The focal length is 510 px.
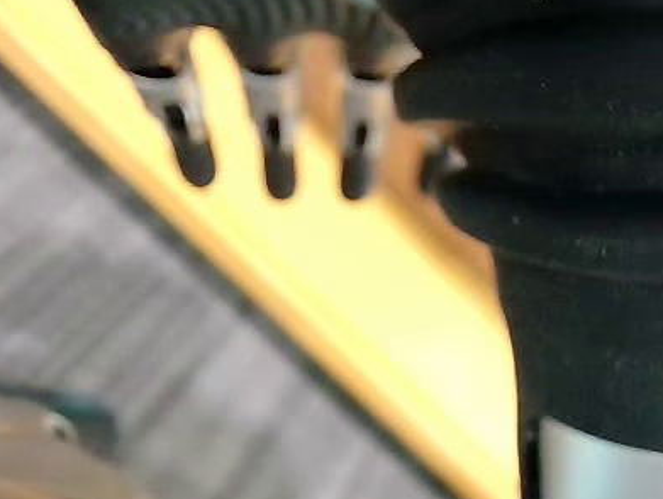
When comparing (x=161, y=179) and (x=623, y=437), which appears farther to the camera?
(x=161, y=179)

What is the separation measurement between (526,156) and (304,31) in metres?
0.056

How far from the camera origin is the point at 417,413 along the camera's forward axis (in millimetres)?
456

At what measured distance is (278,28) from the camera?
0.101 meters

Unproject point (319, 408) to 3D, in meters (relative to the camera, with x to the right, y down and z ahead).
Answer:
(-0.015, 0.199, 0.628)

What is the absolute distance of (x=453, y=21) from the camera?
0.066 meters

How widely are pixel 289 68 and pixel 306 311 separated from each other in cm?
32.3

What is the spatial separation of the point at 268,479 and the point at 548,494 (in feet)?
1.775

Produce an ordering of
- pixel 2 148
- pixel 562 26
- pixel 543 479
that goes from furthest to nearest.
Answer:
1. pixel 2 148
2. pixel 543 479
3. pixel 562 26

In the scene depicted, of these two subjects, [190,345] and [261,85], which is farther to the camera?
[190,345]

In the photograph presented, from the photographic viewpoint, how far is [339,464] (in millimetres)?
617

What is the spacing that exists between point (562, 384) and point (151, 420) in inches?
20.68

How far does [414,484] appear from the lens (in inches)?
26.00

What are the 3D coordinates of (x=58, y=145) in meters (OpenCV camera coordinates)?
(-0.308, -0.117, 0.573)

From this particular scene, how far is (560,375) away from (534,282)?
0.048 ft

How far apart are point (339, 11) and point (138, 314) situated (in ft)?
1.693

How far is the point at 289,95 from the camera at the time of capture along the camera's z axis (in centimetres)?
14.5

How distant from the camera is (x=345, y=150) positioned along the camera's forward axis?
0.531 feet

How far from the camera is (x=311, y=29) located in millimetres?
103

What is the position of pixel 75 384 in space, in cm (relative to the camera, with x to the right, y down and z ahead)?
(-26.0, 13.7, 49.6)

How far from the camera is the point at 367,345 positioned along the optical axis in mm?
452

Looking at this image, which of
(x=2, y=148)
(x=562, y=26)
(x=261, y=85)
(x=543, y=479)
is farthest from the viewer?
(x=2, y=148)
